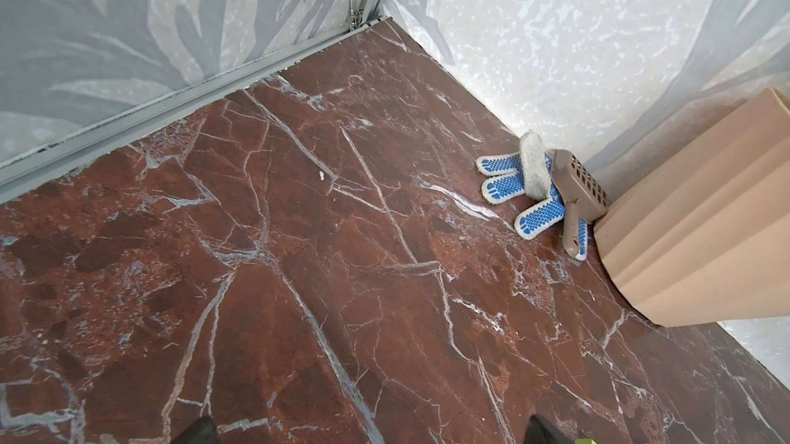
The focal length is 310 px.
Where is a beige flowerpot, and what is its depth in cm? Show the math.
Pixel: (708, 239)
Opposite edges: (702, 134), (720, 320)
Span in pixels = sqrt((720 - 702)^2 + (320 - 134)^2) = 187 px
Physical span ≈ 18.1 cm
Distance from the camera = focal length * physical span / span in pixels = 310 * 18.1 / 187 = 30.0 cm
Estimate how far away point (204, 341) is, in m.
0.178
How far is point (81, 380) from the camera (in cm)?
15.0
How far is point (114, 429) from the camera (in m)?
0.148
